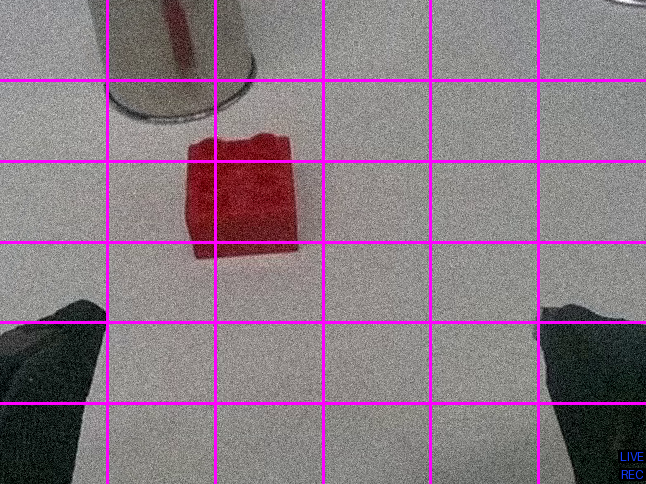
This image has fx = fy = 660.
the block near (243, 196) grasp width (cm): 3.1
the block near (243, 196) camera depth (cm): 18.3
